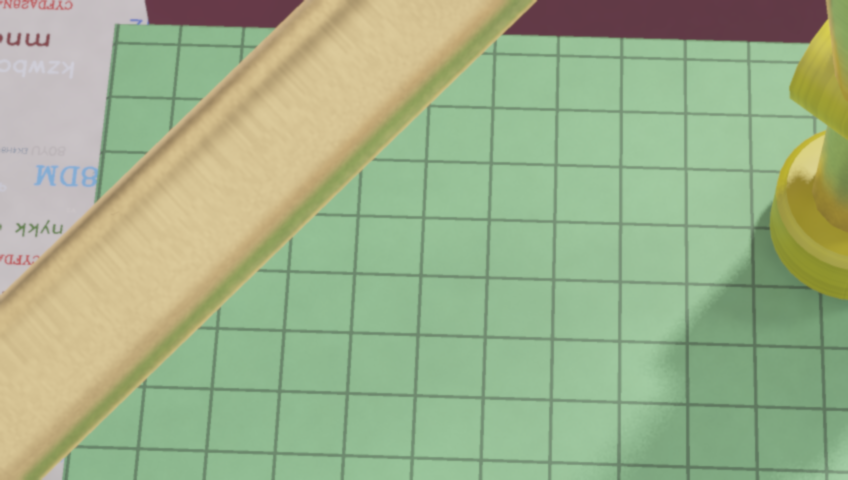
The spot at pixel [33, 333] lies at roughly 683 mm from the camera.
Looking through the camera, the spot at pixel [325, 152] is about 686 mm away.
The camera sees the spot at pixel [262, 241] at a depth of 691 mm.
